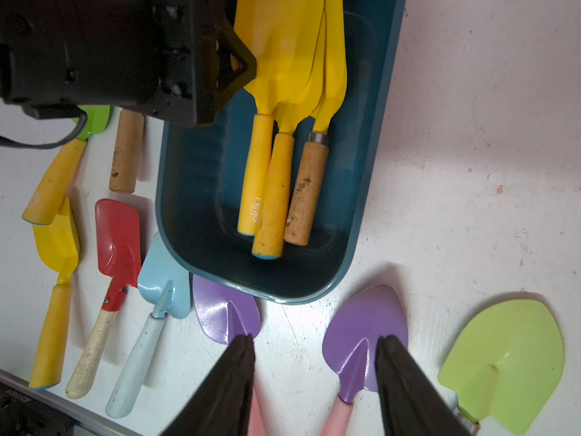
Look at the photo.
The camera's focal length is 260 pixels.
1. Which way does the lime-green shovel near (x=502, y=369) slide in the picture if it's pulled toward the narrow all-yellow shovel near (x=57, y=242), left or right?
Left.
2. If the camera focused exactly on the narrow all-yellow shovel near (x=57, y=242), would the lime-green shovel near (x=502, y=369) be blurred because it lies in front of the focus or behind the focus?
In front of the focus.
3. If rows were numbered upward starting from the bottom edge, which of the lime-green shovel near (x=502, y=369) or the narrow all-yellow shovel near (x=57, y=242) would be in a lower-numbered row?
The lime-green shovel.
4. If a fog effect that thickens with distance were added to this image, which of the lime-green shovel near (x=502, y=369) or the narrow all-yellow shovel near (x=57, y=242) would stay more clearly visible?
The lime-green shovel.
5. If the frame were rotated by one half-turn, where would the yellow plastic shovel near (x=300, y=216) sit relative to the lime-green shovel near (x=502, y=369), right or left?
Right.
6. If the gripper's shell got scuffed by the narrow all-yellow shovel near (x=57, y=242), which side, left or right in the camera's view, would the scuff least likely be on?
Right.
